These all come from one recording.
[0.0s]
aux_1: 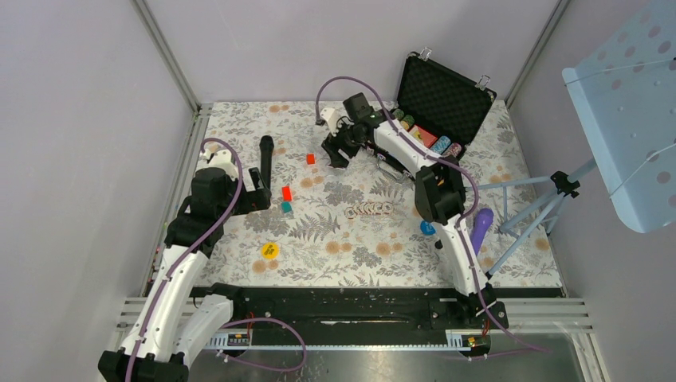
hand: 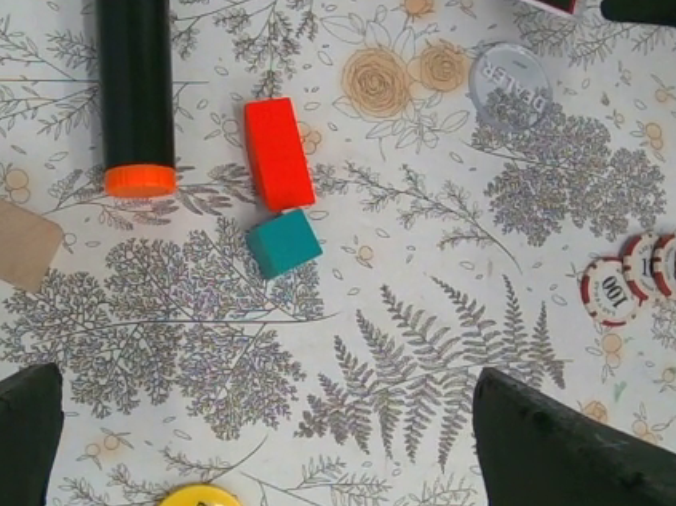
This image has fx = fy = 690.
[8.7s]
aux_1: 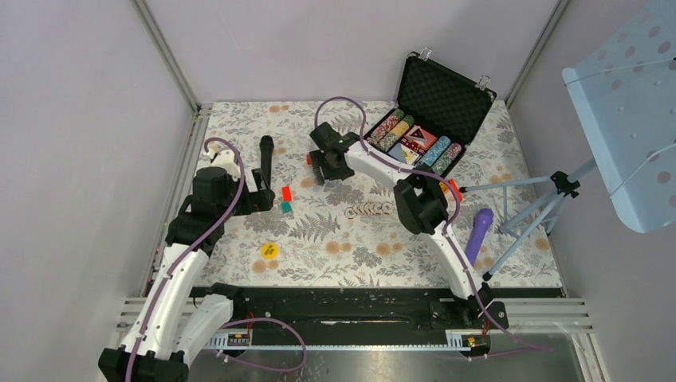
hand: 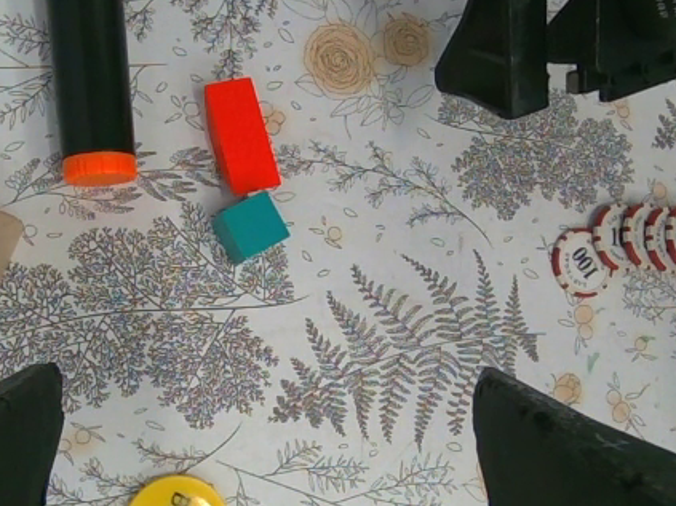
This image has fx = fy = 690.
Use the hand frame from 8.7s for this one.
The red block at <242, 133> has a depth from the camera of 327mm.
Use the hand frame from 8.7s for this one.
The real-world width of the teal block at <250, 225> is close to 31mm.
